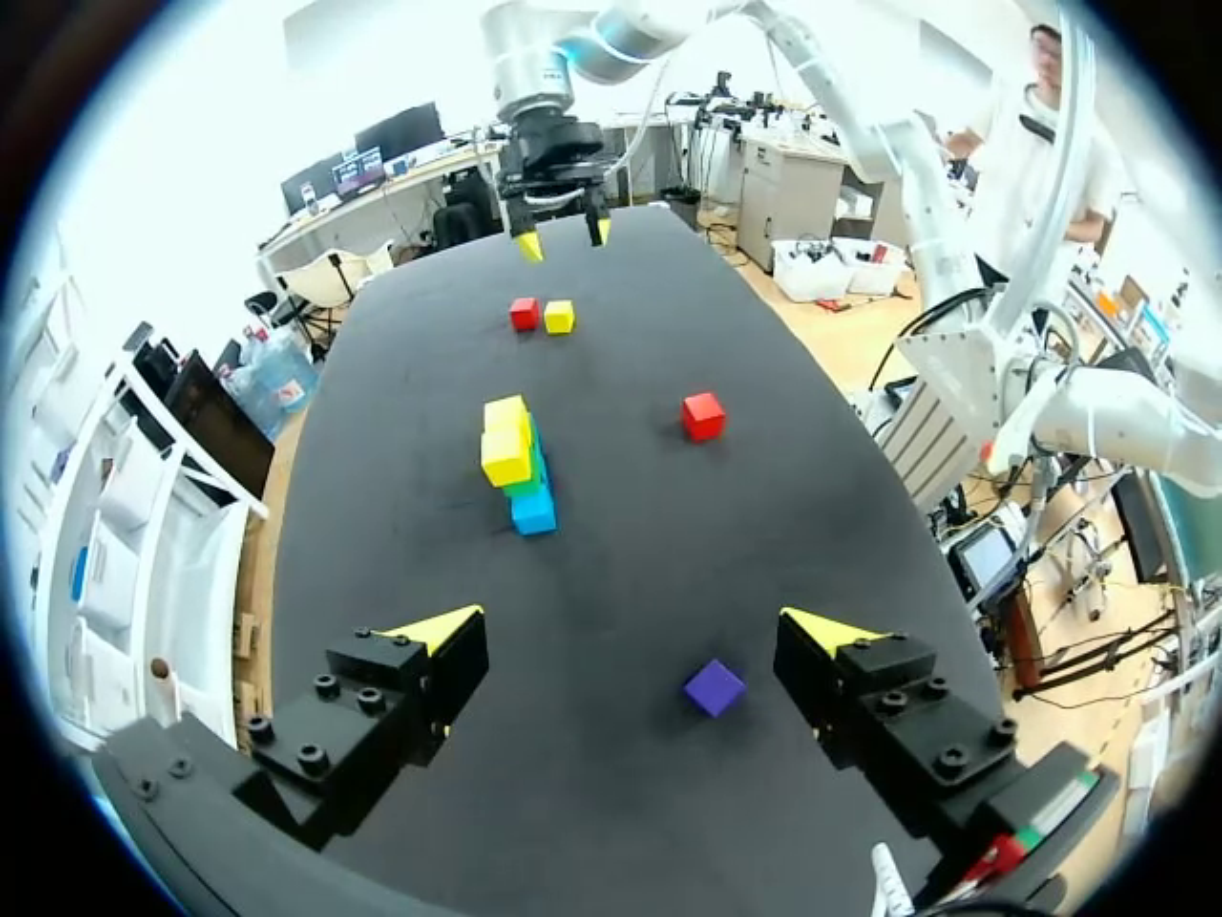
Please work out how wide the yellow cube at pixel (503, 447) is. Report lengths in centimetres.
It's about 3.5 cm across.

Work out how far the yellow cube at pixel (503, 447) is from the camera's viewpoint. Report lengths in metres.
It's about 0.278 m away.

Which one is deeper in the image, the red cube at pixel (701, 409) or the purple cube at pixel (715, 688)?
The red cube sits farther back.

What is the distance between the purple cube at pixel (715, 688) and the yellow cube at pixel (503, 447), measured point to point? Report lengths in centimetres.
Around 22.2 cm.

